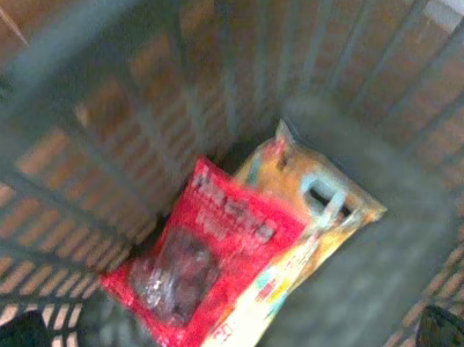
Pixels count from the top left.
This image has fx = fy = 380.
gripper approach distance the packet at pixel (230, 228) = 20.6 centimetres
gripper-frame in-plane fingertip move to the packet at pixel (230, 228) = left: 0.5 centimetres / down: 9.4 centimetres
